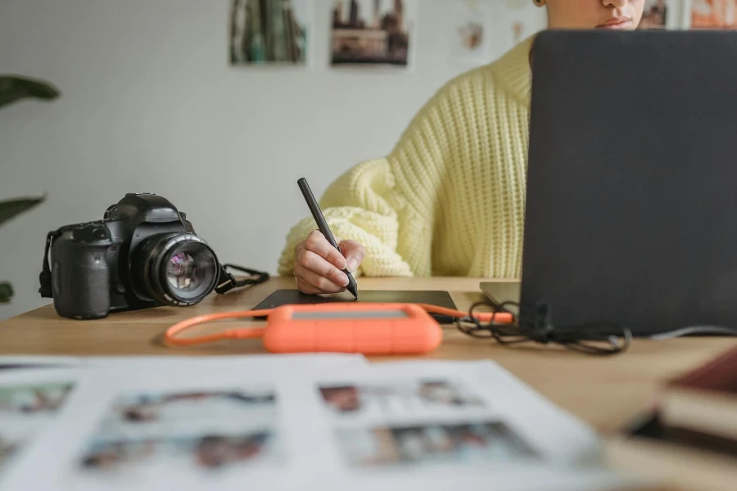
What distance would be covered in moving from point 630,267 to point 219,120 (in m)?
1.52

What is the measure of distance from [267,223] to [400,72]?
0.64m

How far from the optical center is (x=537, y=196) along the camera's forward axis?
427mm

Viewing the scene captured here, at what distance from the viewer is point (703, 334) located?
0.45 metres

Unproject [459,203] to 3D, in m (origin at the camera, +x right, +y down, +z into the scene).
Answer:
(0.18, -0.08, 1.07)

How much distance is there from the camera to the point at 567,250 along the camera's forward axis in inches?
16.9

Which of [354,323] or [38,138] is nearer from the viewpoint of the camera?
[354,323]

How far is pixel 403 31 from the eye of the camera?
1662 millimetres

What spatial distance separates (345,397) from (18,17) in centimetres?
189

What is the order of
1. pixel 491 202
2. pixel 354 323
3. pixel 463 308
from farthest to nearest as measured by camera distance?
pixel 491 202 → pixel 463 308 → pixel 354 323

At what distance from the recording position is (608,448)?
0.75 ft

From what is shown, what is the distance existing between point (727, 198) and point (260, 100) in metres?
1.49

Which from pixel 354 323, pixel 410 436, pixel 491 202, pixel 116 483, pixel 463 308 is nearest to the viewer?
pixel 116 483

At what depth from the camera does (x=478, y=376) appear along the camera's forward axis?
0.35 metres

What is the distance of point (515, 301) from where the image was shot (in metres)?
0.52

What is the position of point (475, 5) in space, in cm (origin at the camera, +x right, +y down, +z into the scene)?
(33, -74, 167)

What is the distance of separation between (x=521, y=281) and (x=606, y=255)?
0.22ft

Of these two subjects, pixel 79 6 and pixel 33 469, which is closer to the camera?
pixel 33 469

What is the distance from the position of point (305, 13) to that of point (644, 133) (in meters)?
1.44

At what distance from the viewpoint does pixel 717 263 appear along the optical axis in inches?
16.8

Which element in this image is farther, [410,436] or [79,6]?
[79,6]

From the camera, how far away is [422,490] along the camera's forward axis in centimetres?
21

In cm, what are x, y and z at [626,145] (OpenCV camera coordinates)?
(20, -8, 42)
